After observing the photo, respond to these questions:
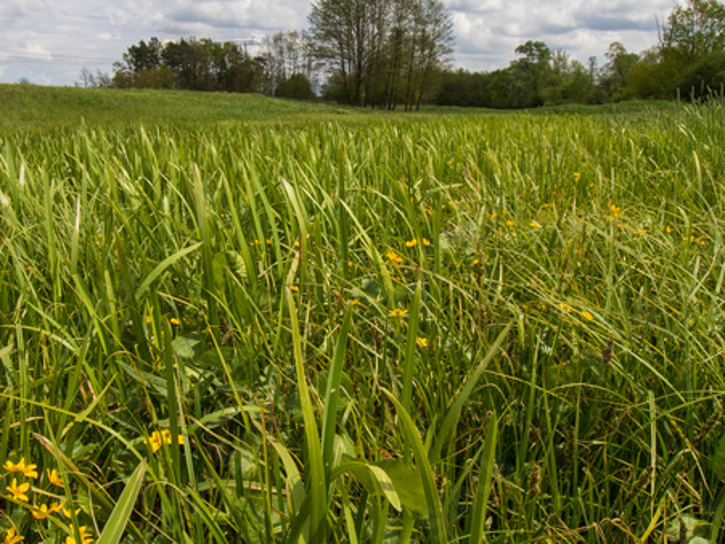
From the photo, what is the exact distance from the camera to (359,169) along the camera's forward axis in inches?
116

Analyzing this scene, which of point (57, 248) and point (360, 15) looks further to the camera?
point (360, 15)

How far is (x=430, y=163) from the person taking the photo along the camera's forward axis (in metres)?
3.12

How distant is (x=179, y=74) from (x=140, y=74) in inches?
156

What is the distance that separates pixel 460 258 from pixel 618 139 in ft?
10.6

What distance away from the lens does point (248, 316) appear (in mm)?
1410

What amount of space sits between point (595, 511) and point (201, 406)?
0.68 metres

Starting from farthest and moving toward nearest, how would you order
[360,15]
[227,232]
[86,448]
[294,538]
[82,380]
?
[360,15]
[227,232]
[82,380]
[86,448]
[294,538]

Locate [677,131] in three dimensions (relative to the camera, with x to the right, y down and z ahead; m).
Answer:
(1.79, -0.82, 4.20)

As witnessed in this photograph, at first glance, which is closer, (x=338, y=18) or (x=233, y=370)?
(x=233, y=370)

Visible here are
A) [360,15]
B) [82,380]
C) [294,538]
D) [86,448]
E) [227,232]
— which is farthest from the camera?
[360,15]

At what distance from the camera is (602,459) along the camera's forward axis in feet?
3.79

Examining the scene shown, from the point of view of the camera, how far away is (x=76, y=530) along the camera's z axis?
2.53 feet

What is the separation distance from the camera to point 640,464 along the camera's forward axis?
1129 mm

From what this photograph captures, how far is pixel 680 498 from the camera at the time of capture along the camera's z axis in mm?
1083

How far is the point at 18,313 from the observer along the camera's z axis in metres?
1.25

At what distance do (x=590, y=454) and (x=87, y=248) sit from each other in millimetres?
1155

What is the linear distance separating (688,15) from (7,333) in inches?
2462

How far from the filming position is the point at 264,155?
3.24 m

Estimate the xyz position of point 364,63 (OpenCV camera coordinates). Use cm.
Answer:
(-19, -1417, 4674)

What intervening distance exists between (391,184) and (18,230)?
4.77 feet

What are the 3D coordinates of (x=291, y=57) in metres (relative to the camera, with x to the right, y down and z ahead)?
(-6.58, -18.96, 59.94)
